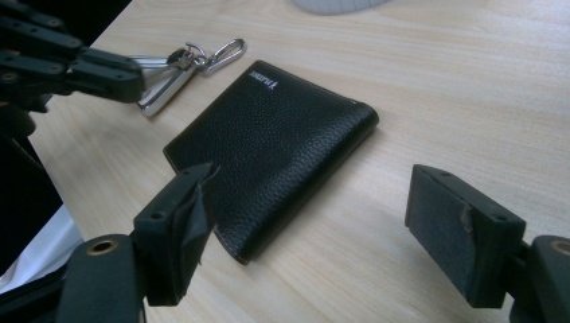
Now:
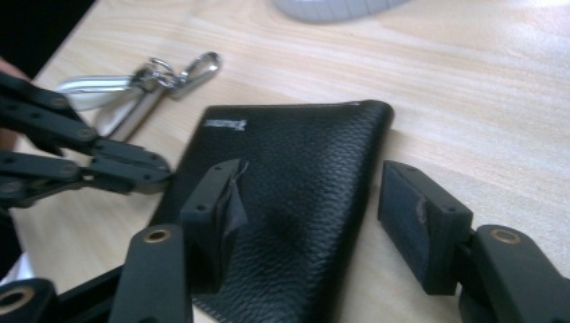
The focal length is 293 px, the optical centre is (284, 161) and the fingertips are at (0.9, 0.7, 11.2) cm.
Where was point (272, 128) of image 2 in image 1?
[291, 96]
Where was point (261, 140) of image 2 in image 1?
[280, 103]
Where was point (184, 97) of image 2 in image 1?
[214, 74]
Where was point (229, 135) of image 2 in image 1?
[262, 89]
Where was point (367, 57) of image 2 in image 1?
[368, 36]
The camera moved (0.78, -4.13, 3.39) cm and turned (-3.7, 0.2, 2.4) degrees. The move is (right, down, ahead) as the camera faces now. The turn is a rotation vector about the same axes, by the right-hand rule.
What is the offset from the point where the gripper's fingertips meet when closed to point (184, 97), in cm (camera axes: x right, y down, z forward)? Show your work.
In image 1: (214, 74)
Lens distortion: small
Corrected for the turn = (214, 74) rotated by (3.7, -0.2, -2.4) degrees = (207, 56)
Disparity in y = 56 − 97 = -41 px
Pixels from centre = 56 − 161 = -105 px
Depth = (focal length × move down − pixels from centre × move ahead) / disparity = (293 × (-4.13) − (-105) × 3.39) / (-41) = (-1210.09 − (-355.95)) / (-41) = -854.14 / (-41) = 20.8 cm
Right of the camera = (x − centre x) × depth / focal length = (184 − 284) × 20.8 / 293 = -7.1 cm
Down from the camera = (y − centre y) × depth / focal length = (97 − 161) × 20.8 / 293 = -4.5 cm
From the fingertips = (right, down, depth) − fingertips = (-7.1, -4.5, 20.8) − (0.9, 0.7, 11.2) = (-8.0, -5.2, 9.6) cm
Between the fingers? no
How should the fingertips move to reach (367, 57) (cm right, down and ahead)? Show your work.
In image 1: (368, 36)
Lens distortion: small
Corrected for the turn = (368, 36) rotated by (3.7, -0.2, -2.4) degrees = (364, 10)
Disparity in y = 10 − 57 = -47 px
Pixels from centre = 10 − 161 = -151 px
Depth = (focal length × move down − pixels from centre × move ahead) / disparity = (293 × (-4.13) − (-151) × 3.39) / (-47) = (-1210.09 − (-511.89)) / (-47) = -698.2 / (-47) = 14.9 cm
Right of the camera = (x − centre x) × depth / focal length = (367 − 284) × 14.9 / 293 = 4.2 cm
Down from the camera = (y − centre y) × depth / focal length = (57 − 161) × 14.9 / 293 = -5.3 cm
From the fingertips = (right, down, depth) − fingertips = (4.2, -5.3, 14.9) − (0.9, 0.7, 11.2) = (3.3, -6.0, 3.7) cm
Between the fingers? no
